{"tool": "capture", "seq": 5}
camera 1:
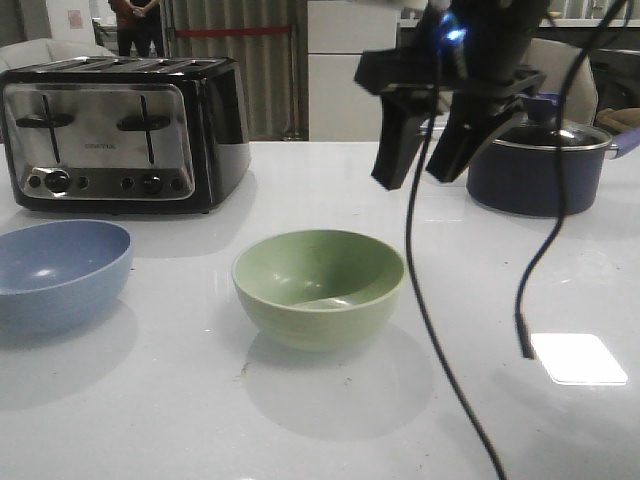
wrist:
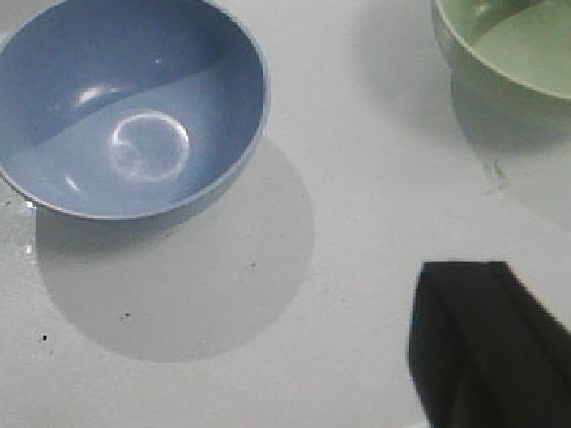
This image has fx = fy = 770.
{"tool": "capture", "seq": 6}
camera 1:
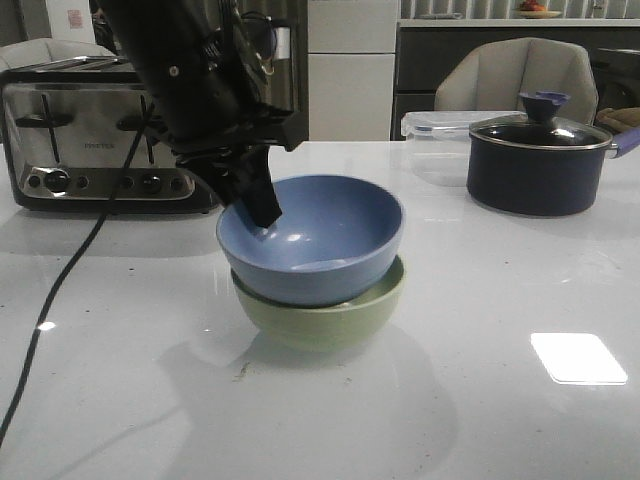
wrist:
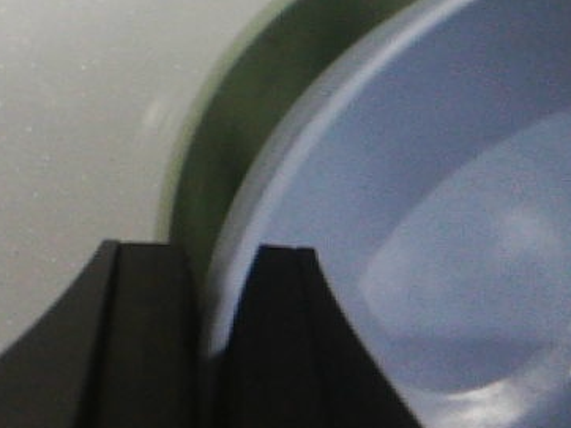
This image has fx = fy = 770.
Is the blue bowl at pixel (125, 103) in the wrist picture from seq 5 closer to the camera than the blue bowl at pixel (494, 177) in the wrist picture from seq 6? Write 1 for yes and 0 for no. 0
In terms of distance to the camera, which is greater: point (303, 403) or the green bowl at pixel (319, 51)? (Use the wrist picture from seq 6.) The green bowl at pixel (319, 51)
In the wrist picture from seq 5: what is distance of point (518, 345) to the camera ~9.4 cm
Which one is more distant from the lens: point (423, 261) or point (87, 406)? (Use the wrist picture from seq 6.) Point (423, 261)
